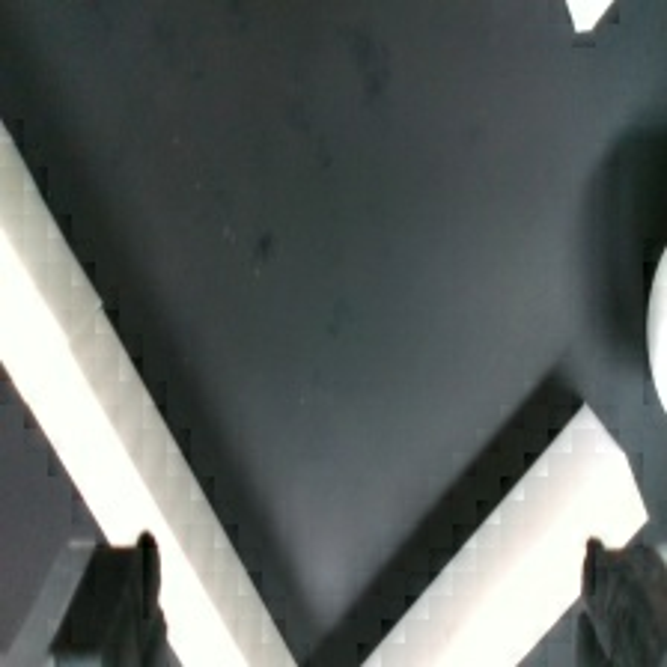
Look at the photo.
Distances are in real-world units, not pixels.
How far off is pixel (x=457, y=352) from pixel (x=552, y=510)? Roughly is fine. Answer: Around 5 cm
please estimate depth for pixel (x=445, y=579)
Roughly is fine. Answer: Around 22 cm
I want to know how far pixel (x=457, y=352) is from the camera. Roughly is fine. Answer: Around 21 cm
